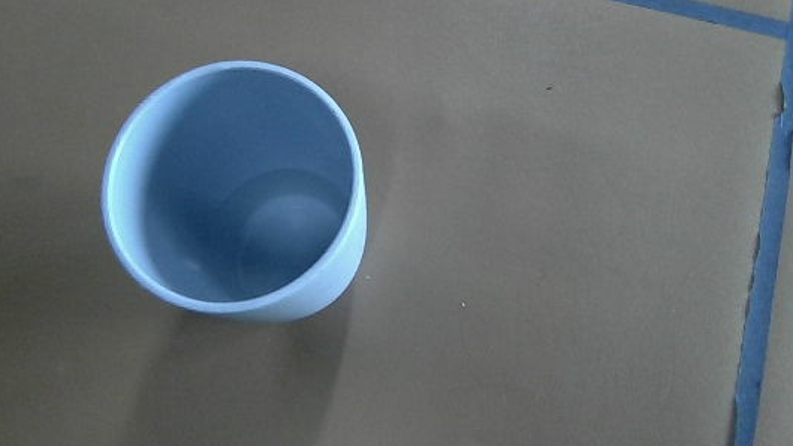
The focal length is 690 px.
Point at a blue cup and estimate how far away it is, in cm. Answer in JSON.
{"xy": [234, 181], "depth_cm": 29.4}
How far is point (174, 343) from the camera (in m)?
0.298
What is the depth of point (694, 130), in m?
0.321
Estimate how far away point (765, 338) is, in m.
0.292
